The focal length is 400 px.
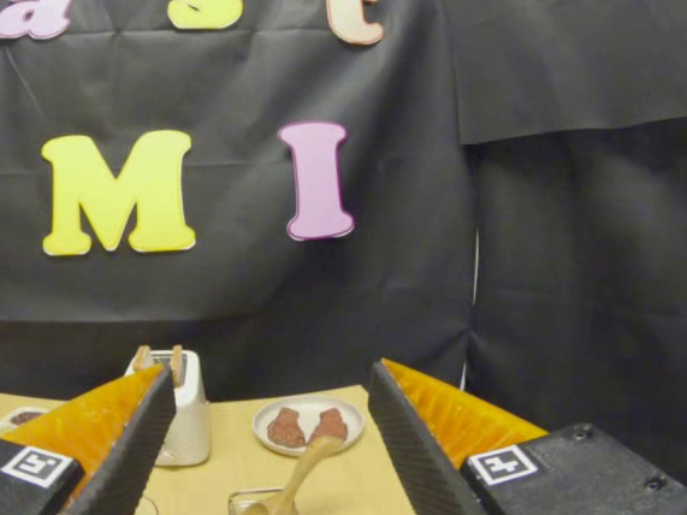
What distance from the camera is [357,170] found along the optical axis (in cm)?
97.7

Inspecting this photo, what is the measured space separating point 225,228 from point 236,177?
14.0 centimetres

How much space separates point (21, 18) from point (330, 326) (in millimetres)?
1260

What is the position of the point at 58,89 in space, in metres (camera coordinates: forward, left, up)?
(0.654, 0.662, 0.448)

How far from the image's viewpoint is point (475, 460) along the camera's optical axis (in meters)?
0.078

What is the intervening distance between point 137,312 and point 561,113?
1.144m

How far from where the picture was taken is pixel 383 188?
102.5 cm

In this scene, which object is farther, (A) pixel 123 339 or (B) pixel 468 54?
(B) pixel 468 54

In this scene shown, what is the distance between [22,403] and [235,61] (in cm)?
108.3

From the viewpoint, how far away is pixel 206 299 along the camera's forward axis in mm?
849

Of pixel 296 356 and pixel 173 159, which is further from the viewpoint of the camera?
pixel 296 356

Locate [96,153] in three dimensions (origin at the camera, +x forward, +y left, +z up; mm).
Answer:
(732, 561, 267)

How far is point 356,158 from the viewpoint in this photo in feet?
3.187

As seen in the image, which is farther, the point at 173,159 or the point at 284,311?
the point at 284,311

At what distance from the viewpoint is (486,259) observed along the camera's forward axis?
41.91 inches

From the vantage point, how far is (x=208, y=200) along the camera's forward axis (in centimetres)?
84.9

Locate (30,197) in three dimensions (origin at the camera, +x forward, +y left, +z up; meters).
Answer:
(0.663, 0.703, 0.140)

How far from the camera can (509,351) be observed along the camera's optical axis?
0.983m

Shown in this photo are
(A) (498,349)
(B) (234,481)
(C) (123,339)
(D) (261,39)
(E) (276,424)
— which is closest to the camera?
(B) (234,481)

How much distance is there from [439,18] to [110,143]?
112.9cm

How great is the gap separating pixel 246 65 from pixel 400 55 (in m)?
0.459

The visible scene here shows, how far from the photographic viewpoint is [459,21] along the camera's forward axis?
3.338 feet

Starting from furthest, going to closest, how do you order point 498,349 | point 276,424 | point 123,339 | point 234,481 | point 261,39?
1. point 498,349
2. point 261,39
3. point 123,339
4. point 276,424
5. point 234,481
